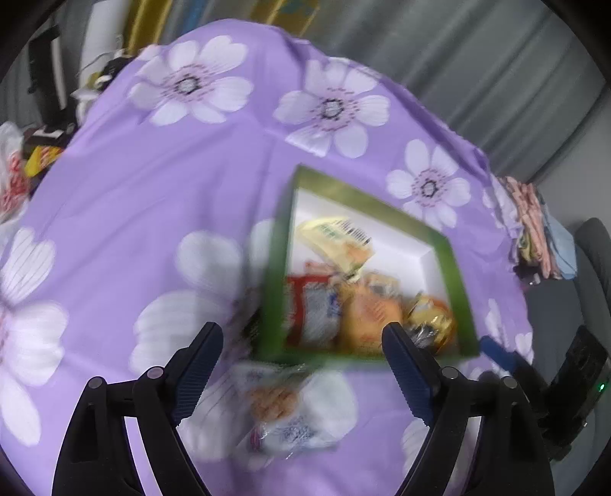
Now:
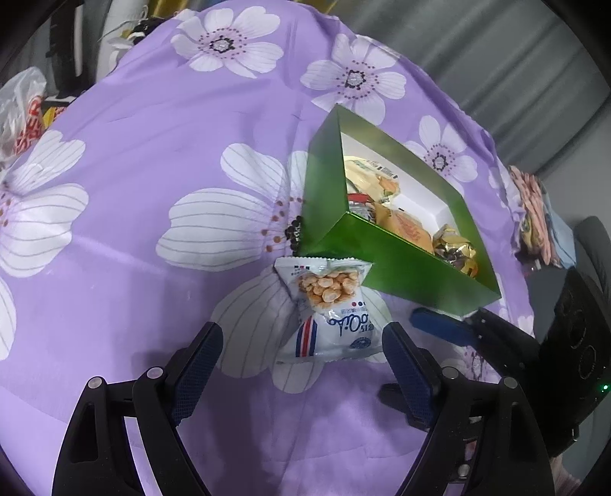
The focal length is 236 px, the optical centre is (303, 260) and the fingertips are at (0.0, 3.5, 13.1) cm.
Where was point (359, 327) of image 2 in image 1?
[298, 436]
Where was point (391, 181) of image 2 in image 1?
[362, 249]
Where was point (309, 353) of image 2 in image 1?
[258, 451]
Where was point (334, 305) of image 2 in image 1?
[274, 421]
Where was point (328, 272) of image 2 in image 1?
[276, 384]
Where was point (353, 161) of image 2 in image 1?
[321, 226]
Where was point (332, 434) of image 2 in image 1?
out of view
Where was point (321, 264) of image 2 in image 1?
[274, 371]
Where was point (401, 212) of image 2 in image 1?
[370, 285]
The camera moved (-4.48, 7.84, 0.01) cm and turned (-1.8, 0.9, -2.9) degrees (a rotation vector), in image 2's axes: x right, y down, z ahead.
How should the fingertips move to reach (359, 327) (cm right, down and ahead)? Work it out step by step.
In image 1: (298, 436)
Lens distortion: too large to triangulate
Depth ≈ 13.1 cm
Right of the camera ≈ 3.3 cm
Down from the camera ≈ 3.9 cm
Offset = (right, down, depth) - fingertips = (3.3, 3.9, 13.1) - (0.0, 3.5, 13.1) = (3.3, 0.4, 0.0) cm
Between the fingers? maybe
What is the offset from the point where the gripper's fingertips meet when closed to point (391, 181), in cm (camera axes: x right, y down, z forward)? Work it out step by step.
In image 1: (362, 249)
Lens distortion: too large to triangulate
Depth ≈ 26.0 cm
Right of the camera ≈ 10.7 cm
Down from the camera ≈ -9.6 cm
Offset = (right, down, depth) - fingertips = (10.7, -9.6, 26.0) - (0.0, 3.5, 13.1) = (10.7, -13.1, 12.9) cm
Between the fingers? no
